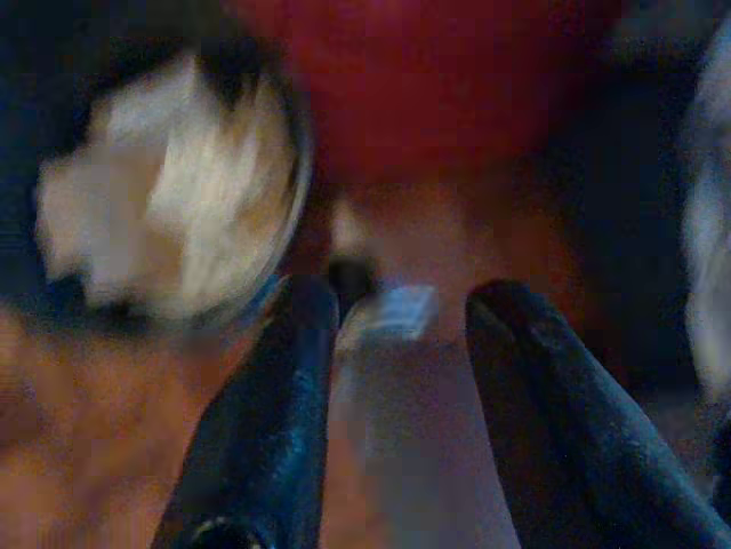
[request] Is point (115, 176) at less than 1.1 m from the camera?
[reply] yep
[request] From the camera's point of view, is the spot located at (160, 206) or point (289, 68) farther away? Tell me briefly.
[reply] The spot located at (160, 206) is farther.
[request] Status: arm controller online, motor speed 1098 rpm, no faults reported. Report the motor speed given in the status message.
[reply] 1098 rpm
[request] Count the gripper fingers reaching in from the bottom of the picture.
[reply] Two
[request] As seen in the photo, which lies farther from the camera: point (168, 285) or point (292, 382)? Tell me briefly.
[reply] The more distant is point (168, 285).
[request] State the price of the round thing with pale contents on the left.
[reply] Can't tell from the photo
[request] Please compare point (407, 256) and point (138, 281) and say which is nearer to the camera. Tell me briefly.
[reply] Point (138, 281) sits closer.
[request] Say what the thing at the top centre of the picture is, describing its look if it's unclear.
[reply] A blurry, dark red object
